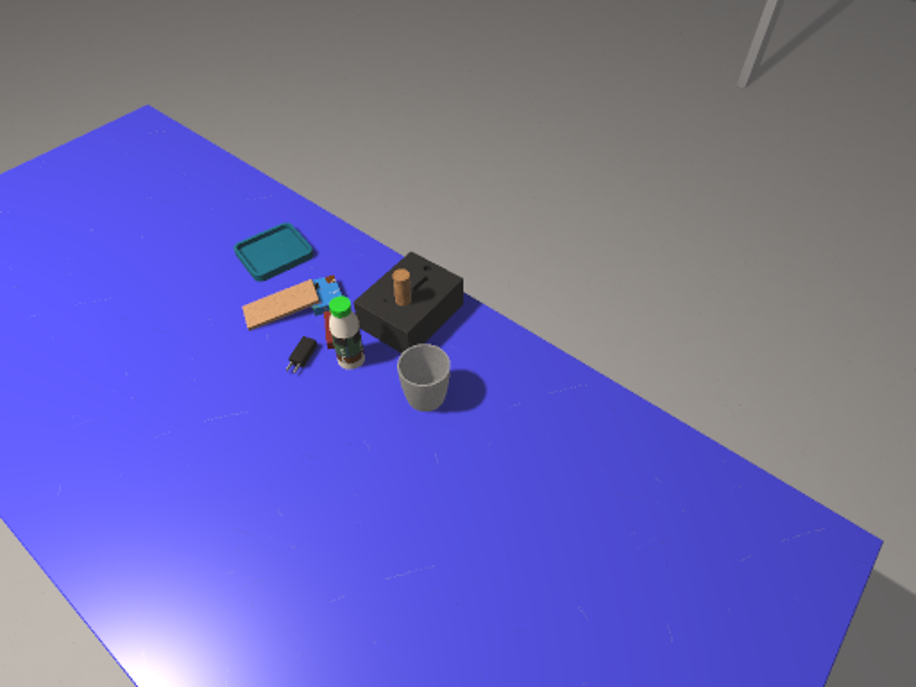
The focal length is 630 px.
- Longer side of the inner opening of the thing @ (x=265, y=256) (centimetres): 10cm
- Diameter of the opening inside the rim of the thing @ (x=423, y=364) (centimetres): 7cm
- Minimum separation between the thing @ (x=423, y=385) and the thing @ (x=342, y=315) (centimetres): 8cm
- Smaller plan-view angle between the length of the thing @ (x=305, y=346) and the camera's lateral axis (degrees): 70°
